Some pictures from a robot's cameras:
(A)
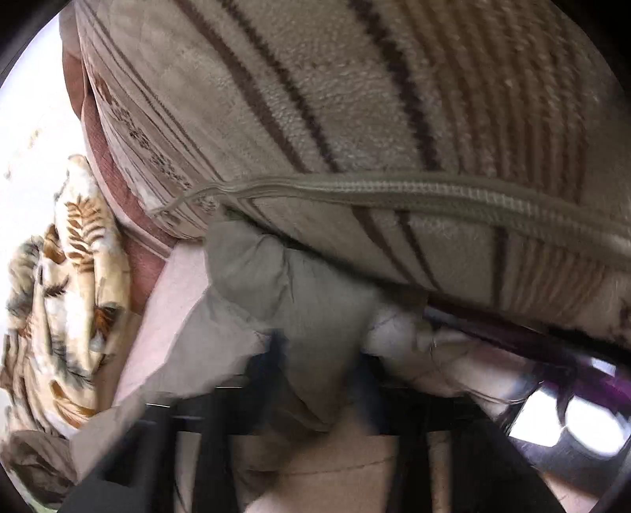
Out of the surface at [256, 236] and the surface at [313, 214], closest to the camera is the surface at [313, 214].
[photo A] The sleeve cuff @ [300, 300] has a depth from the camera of 4 inches.
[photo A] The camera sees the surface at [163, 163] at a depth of 6 inches.
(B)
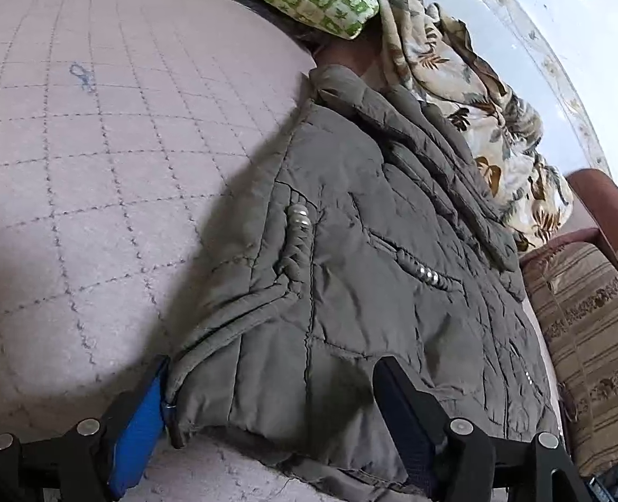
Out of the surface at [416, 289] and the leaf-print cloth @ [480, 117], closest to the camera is the surface at [416, 289].
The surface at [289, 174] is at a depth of 7 inches.
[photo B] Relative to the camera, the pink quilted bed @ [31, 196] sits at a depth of 4 inches.
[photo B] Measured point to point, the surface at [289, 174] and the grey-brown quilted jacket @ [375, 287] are 3 inches apart.
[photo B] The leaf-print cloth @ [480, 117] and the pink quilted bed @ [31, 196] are 33 inches apart.
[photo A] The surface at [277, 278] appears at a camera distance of 5 inches.
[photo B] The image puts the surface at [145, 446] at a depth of 3 inches.
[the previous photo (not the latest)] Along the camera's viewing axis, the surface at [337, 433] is 4 inches out.
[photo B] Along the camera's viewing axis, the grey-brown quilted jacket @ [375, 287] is 7 inches out.
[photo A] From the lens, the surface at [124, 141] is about 7 inches away.
